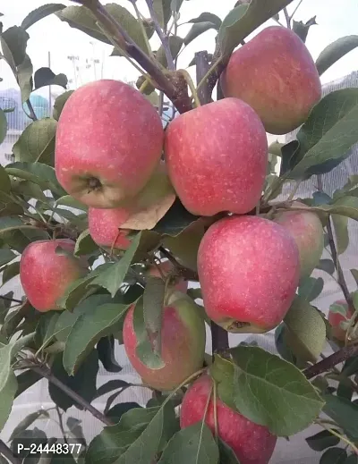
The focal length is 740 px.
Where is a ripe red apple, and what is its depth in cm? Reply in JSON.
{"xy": [106, 143], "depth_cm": 47.6}
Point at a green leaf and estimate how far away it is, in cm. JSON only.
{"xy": [275, 387], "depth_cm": 50.6}
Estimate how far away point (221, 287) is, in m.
0.498
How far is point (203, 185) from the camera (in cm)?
49.4
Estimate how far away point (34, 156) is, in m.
0.718
